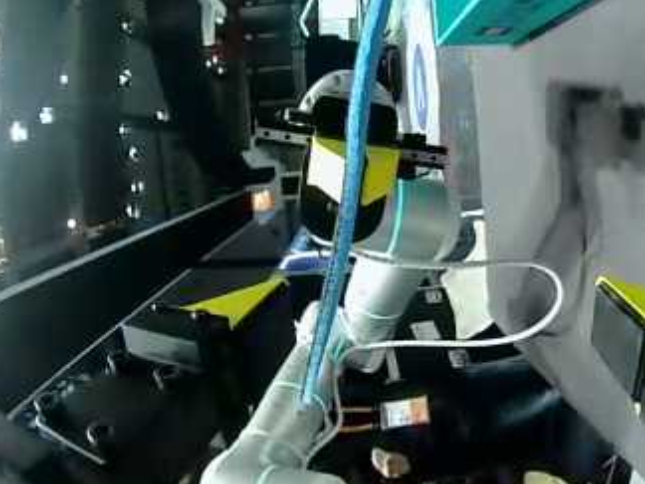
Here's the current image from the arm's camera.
the camera and the spot at pixel (x=638, y=208) more than 20 cm apart?
Yes.

Depth reading at the spot at pixel (x=102, y=108) in centimeters? Roughly is fine. Reply in plain English.
It's about 618 cm away.

What depth would a depth sensor at the camera report for the spot at pixel (x=598, y=118) in centimeters? Roughly is fine. Reply in plain English.
Maybe 41 cm.

